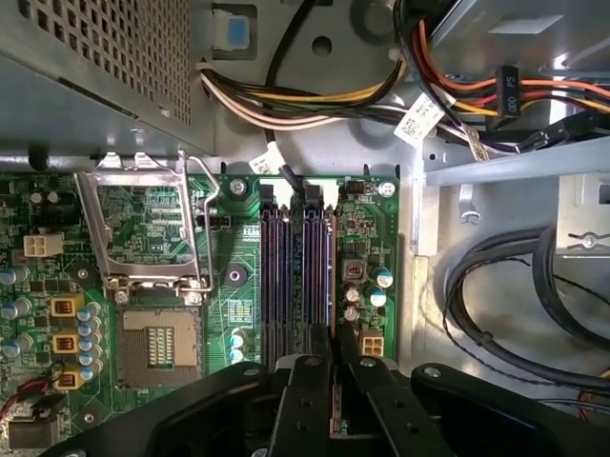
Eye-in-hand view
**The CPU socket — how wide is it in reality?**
About 0.042 m

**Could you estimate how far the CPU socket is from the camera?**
About 0.187 m

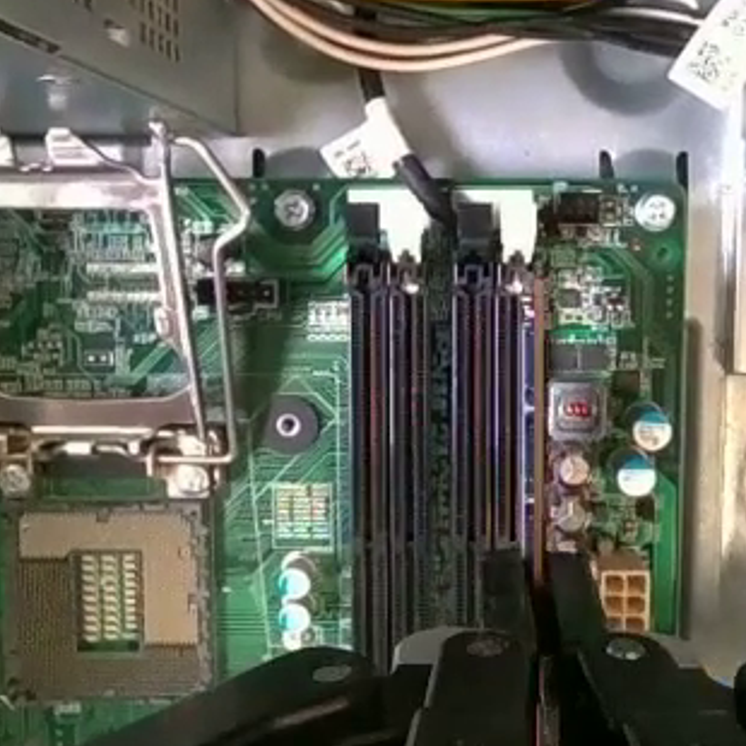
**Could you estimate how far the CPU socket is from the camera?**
About 0.194 m

